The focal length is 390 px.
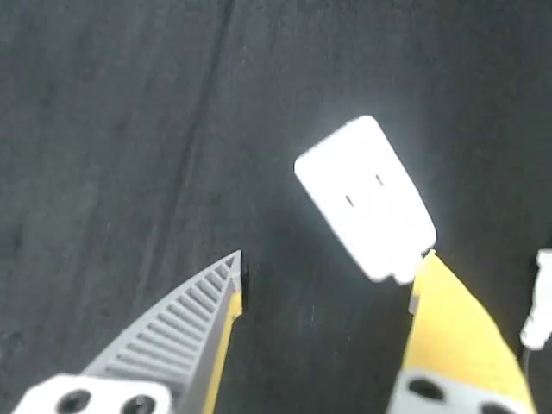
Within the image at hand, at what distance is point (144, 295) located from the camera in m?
0.14

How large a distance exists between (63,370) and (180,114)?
0.10 metres

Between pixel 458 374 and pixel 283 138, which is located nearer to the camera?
pixel 458 374

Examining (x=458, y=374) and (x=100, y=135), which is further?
(x=100, y=135)

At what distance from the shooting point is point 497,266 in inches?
5.77

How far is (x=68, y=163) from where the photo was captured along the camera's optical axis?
134 millimetres

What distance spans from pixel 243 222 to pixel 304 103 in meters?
0.05

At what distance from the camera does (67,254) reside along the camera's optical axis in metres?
0.14

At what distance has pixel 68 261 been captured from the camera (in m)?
0.14

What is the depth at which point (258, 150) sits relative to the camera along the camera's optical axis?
0.446 ft

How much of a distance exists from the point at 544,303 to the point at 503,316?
0.049ft

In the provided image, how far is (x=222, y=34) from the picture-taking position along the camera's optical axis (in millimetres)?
130

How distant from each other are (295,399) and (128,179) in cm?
10.4

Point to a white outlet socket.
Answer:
(366, 198)

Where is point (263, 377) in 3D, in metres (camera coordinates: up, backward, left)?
(-0.067, -0.150, 0.001)

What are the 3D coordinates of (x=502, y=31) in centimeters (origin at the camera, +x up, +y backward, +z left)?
(5.8, -13.3, -8.0)

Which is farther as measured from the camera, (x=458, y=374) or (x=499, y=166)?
(x=499, y=166)

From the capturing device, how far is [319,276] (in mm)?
144
